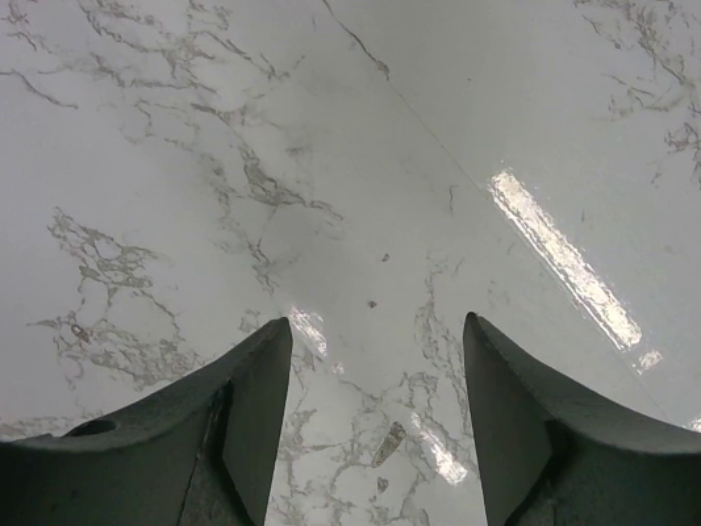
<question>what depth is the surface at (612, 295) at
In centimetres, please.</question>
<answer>about 24 centimetres</answer>
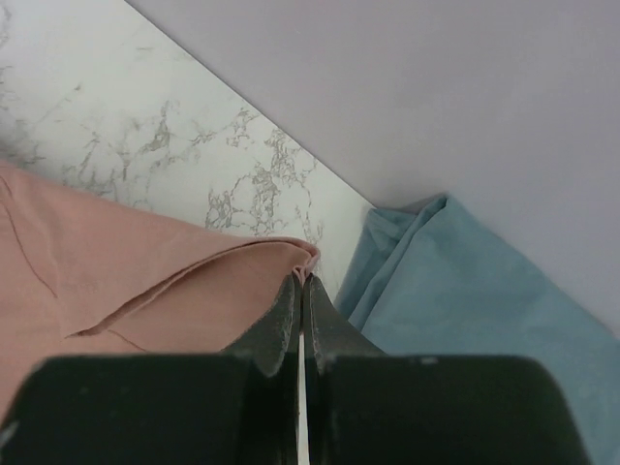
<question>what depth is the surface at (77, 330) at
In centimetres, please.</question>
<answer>about 24 centimetres</answer>
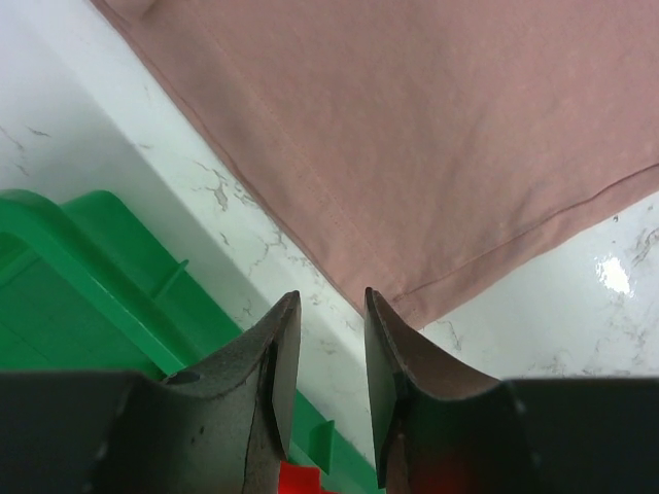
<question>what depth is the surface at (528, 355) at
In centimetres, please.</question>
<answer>about 22 centimetres</answer>
